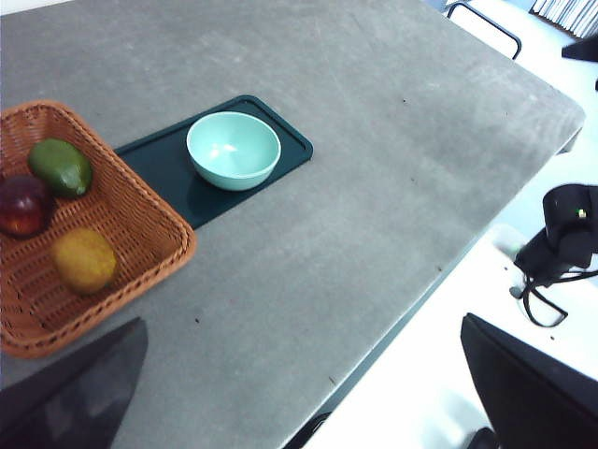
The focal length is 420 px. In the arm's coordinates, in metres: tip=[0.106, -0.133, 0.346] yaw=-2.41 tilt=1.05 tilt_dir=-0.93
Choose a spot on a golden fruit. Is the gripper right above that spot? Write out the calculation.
Golden fruit: pixel (61, 167)
Going straight down, the gripper lands: below the image
Error right in the image ≈ -0.233 m
Error up in the image ≈ 0.291 m
Image right, in the arm's axes = (cos(yaw), sin(yaw)) = (cos(-2.41), sin(-2.41)) = (-0.744, -0.668)
Image up, in the arm's axes = (-sin(yaw), cos(yaw)) = (0.668, -0.744)
Move = error right × image right + error up × image up = -0.233 × (-0.744, -0.668) + 0.291 × (0.668, -0.744) = (0.368, -0.061) m
New position = tip + move = (0.106, -0.133) + (0.368, -0.061) = (0.474, -0.194) m
Distance to move = √(0.368² + (-0.061)²) = 0.373 m
Lined up (within 0.02 m)? 0.373 ≥ 0.02, so no
